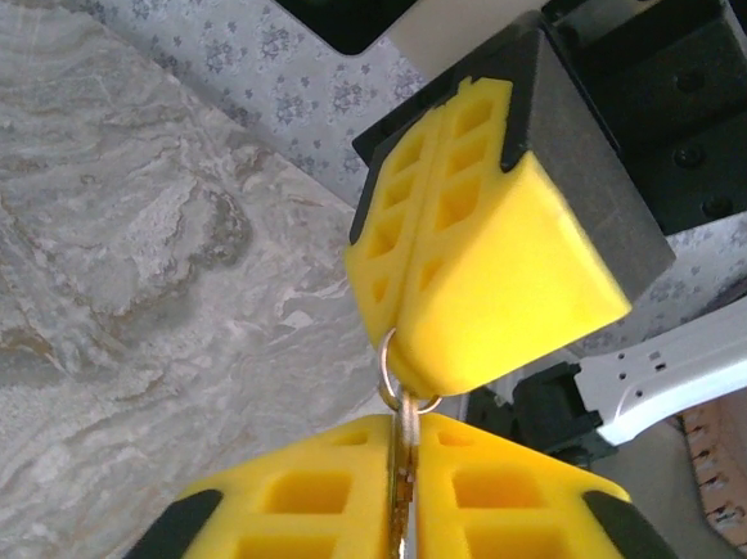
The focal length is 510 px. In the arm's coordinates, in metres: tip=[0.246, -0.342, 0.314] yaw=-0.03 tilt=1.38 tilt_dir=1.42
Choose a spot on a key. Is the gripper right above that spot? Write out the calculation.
Key: at (406, 418)
Spot straight below the gripper: (401, 441)
Offset right in the picture: about -0.008 m
Offset up in the picture: about -0.005 m (measured in the arm's xy plane; from this camera angle, the point appears above the landing spot)
Picture right, in the arm's axes = (cos(yaw), sin(yaw)) = (cos(-0.03), sin(-0.03)) = (1.000, -0.030)
Picture up, in the arm's axes = (-sin(yaw), cos(yaw)) = (0.030, 1.000)
Move = offset right * picture right + offset up * picture up = -0.008 * (1.000, -0.030) + (-0.005) * (0.030, 1.000) = (-0.008, -0.005) m
Target = tip + move = (0.246, -0.342) + (-0.008, -0.005) = (0.238, -0.347) m
Distance to move = sqrt((-0.008)^2 + (-0.005)^2) = 0.009 m
Lined up (within 0.02 m)? 0.009 < 0.02, so yes
